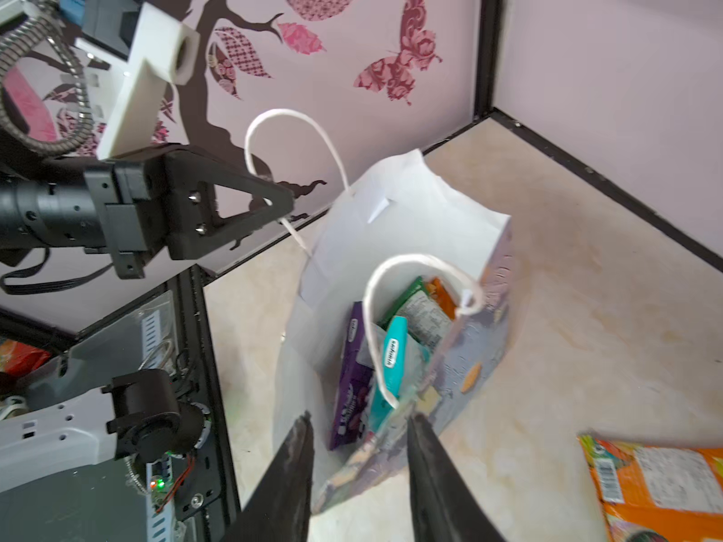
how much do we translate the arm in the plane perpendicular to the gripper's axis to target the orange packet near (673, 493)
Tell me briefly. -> I'd say 305 millimeters to the right and 233 millimeters down.
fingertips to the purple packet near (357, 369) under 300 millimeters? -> yes
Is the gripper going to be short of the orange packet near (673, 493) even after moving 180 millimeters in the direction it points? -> no
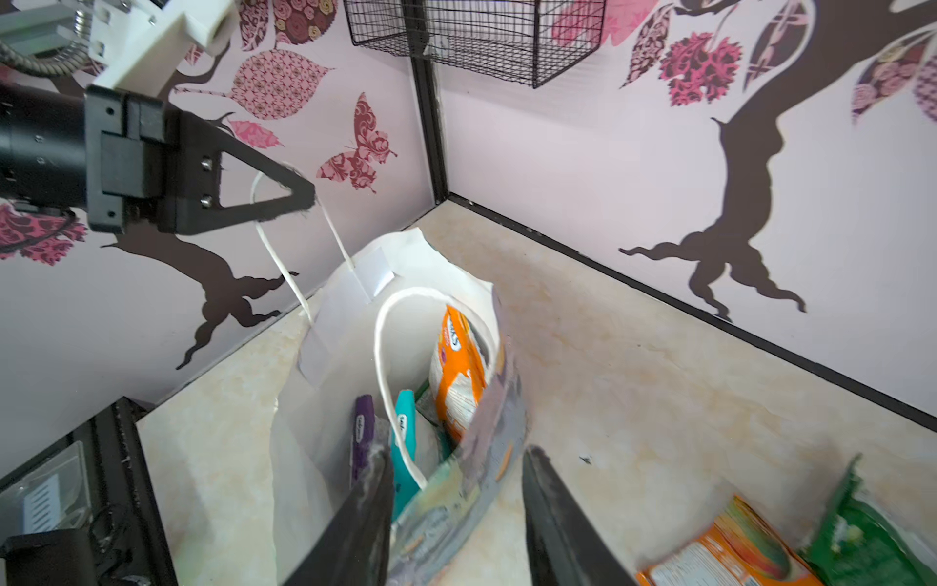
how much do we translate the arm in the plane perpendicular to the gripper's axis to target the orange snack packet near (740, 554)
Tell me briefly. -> I'd say 271 millimeters to the right and 269 millimeters down.
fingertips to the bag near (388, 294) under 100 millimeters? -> no
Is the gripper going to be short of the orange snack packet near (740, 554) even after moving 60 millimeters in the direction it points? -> yes
